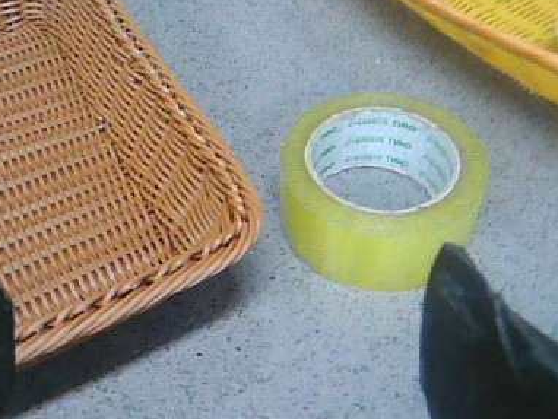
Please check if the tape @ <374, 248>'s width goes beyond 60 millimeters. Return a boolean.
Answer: True
